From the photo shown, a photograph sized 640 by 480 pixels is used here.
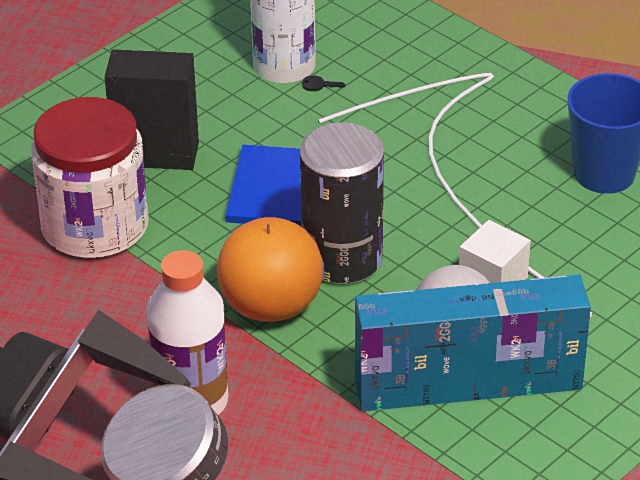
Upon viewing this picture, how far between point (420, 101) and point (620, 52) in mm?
1186

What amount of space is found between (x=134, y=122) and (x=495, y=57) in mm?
395

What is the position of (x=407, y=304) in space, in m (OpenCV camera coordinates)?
(0.065, 0.048, 1.613)

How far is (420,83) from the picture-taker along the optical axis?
1.956 meters

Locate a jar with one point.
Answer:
(89,177)

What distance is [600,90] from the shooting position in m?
1.839

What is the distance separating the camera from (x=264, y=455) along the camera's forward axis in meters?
1.624

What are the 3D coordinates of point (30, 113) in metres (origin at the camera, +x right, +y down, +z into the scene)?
(-0.258, -0.113, 1.930)

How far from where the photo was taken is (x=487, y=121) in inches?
75.38

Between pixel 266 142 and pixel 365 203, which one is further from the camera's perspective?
pixel 266 142

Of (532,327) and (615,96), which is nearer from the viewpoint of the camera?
(532,327)

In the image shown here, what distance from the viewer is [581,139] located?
5.925ft

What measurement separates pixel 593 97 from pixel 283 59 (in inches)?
11.26

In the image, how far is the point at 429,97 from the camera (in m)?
1.941

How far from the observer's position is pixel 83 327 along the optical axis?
1728mm

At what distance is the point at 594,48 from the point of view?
3.073 m

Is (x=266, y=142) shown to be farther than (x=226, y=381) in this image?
Yes

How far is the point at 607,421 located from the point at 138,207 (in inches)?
16.63

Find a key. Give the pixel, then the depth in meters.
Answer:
[319,83], 1.952 meters
